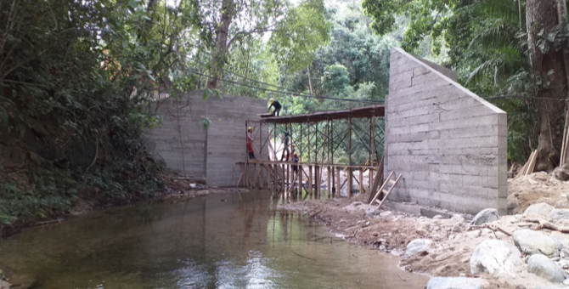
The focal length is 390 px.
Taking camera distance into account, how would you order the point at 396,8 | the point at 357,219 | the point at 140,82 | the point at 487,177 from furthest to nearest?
the point at 396,8 > the point at 140,82 > the point at 357,219 > the point at 487,177

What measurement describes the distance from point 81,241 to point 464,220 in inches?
300

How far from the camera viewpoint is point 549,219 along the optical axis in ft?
20.7

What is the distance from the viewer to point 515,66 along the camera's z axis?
1232 cm

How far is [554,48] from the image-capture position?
10.4 m

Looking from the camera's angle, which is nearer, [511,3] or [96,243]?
[96,243]

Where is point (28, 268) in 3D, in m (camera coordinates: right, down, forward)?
(-3.90, 1.88, 5.89)

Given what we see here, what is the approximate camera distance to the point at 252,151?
19.6 m

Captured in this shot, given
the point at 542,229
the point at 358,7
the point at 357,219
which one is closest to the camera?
the point at 542,229

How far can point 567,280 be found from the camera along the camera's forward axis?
4.40 m

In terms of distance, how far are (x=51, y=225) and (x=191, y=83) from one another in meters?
4.78

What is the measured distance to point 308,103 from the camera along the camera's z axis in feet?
87.6

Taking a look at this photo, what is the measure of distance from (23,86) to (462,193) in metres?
10.5

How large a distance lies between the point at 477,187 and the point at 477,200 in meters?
0.25

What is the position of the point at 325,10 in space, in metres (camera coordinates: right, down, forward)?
(2.83, -9.19, 26.59)

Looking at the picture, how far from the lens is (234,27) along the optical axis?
22.3 meters

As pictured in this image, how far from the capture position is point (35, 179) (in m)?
10.2

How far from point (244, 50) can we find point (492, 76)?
45.6 ft

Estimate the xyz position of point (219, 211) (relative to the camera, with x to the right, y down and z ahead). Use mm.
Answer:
(-2044, 2097, 12172)

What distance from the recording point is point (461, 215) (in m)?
7.80

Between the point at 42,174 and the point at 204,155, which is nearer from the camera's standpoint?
the point at 42,174

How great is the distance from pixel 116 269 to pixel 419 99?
7.25m

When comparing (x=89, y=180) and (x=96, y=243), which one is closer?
(x=96, y=243)
